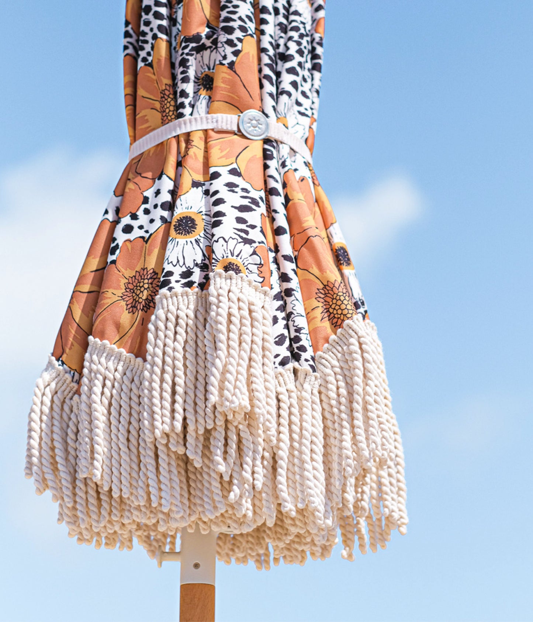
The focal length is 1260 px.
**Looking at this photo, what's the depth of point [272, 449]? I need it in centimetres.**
It's roughly 118.8 centimetres from the lens.

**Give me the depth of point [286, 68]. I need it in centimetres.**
Point [286, 68] sits about 134.9 centimetres away.

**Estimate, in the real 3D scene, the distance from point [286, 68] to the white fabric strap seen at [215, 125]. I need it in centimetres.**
The distance is about 11.7 centimetres.

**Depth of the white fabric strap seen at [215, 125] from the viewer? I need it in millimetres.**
1291 millimetres, roughly.

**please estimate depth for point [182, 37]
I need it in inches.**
The depth is 52.2 inches.

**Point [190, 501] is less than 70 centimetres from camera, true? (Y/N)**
N

